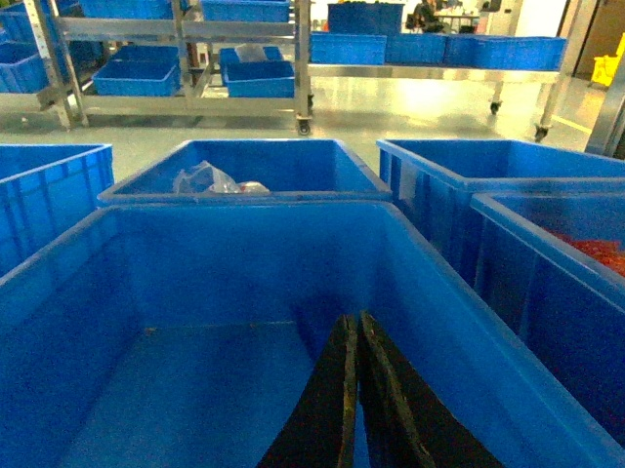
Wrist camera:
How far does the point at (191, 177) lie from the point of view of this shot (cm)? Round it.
approx. 67 cm
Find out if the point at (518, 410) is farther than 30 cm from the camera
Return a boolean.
false
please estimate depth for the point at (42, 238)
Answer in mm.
approx. 612 mm
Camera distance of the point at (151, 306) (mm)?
approx. 468 mm
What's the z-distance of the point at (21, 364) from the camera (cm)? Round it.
approx. 27 cm
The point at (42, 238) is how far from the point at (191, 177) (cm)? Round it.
approx. 25 cm
